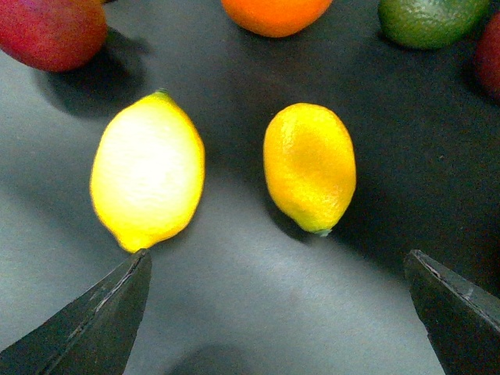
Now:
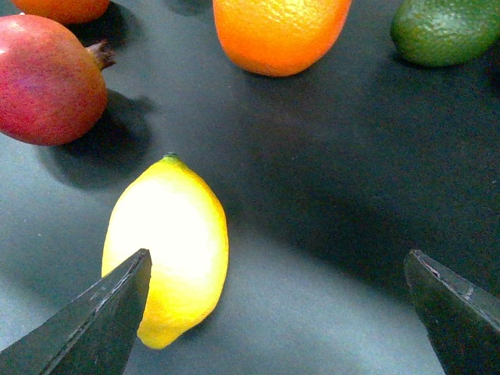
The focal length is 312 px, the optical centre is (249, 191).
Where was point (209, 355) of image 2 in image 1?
[176, 269]
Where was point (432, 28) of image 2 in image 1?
[413, 10]
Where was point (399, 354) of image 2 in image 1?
[334, 284]
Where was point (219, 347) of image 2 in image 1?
[186, 263]
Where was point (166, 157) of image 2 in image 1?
[157, 92]
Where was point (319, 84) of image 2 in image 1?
[305, 50]
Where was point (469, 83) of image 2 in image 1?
[438, 68]
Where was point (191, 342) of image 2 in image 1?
[161, 257]
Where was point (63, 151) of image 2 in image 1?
[59, 78]
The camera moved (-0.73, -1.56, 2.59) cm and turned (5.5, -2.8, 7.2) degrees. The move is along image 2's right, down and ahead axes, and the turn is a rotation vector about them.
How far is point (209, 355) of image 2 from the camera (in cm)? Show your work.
Same point in image 1: (176, 269)
Lens distortion: small
Without the rotation = (176, 269) rotated by (-5.5, 2.8, -7.2) degrees = (202, 309)
Shift in y = 309 - 355 = -46 px
Pixels from centre = 309 - 191 = 118 px
Depth = (focal length × move down - pixels from centre × move ahead) / shift = (312 × (-1.56) - 118 × 2.59) / (-46) = (-486.72 - 305.62) / (-46) = -792.34 / (-46) = 17.2 cm
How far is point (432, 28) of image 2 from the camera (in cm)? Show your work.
Same point in image 1: (413, 10)
Lens distortion: small
Without the rotation = (413, 10) rotated by (-5.5, 2.8, -7.2) degrees = (402, 25)
Shift in x = 402 - 432 = -30 px
Pixels from centre = 402 - 249 = 153 px
Depth = (focal length × move right - pixels from centre × move ahead) / shift = (312 × (-0.73) - 153 × 2.59) / (-30) = (-227.76 - 396.27) / (-30) = -624.03 / (-30) = 20.8 cm
